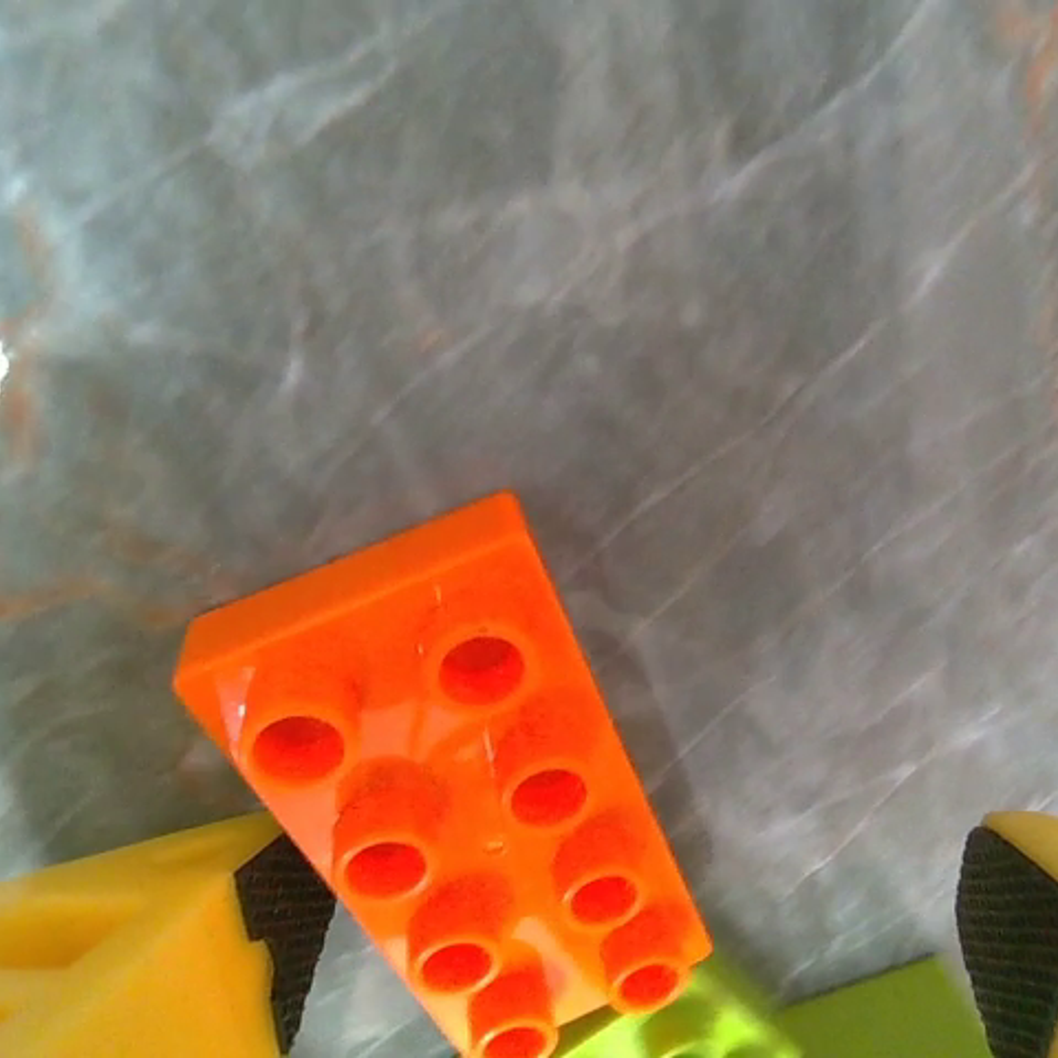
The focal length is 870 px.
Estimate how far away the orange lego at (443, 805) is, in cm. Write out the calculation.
True size ≈ 3.0 cm
Opposite edges: (313, 863), (614, 731)
Size in the image = √((614 − 313)² + (863 − 731)²) = 329 px
Depth = focal length × true size ÷ size in the image = 870 × 3.0 ÷ 329 = 7.9 cm
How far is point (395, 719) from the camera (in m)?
0.075
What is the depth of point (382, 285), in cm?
6.9
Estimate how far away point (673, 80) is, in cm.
6.8
